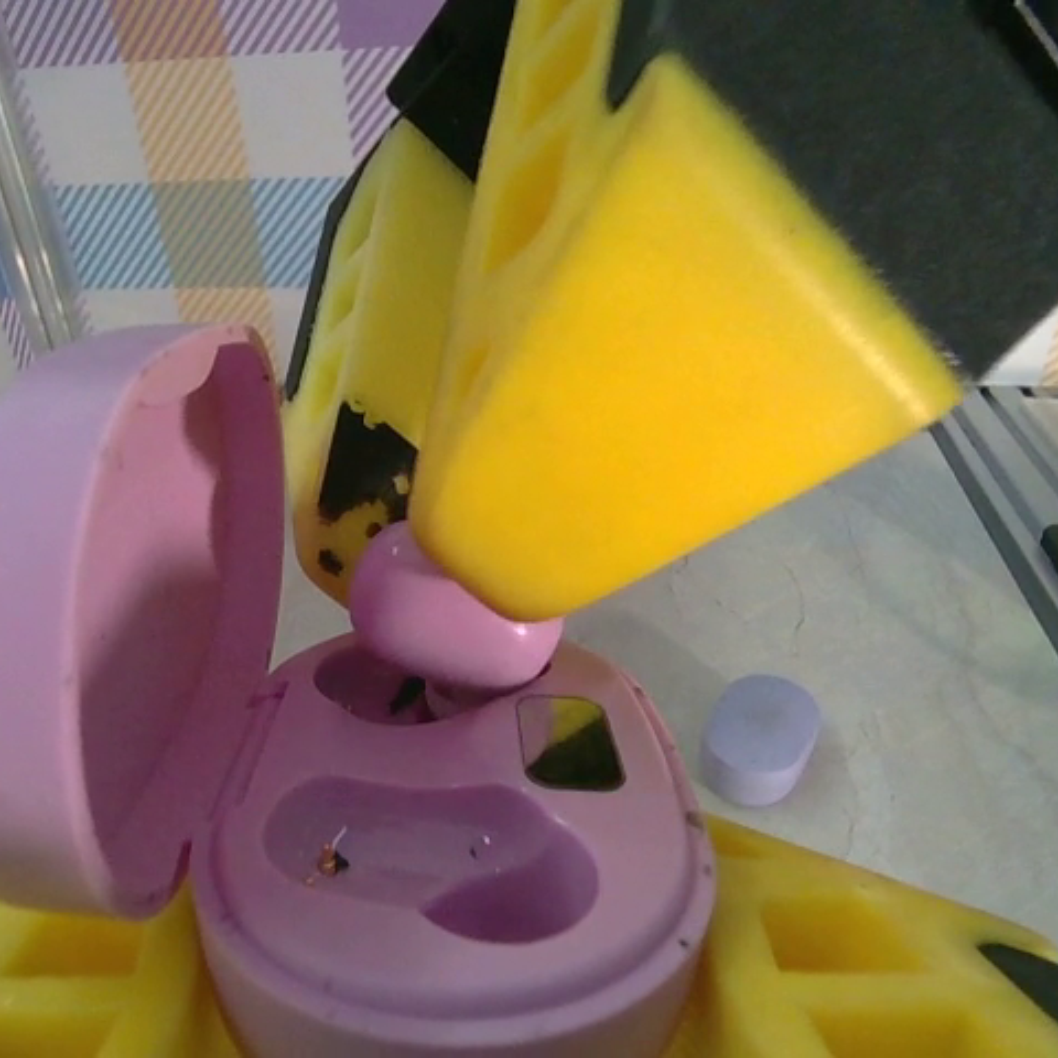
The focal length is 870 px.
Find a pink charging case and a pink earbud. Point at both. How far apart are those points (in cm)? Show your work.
Pink charging case: at (461, 882), depth ~ 6.5 cm
Pink earbud: at (450, 618), depth ~ 7.7 cm
Gap across the image ~ 1.9 cm
Depth gap = 7.7 - 6.5 = 1.2 cm
Distance = sqrt(gap across the image**2 + depth gap**2) = sqrt(1.9**2 + 1.2**2) = 2.2 cm
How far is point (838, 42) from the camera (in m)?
0.059
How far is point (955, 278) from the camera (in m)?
0.063
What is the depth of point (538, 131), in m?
0.069
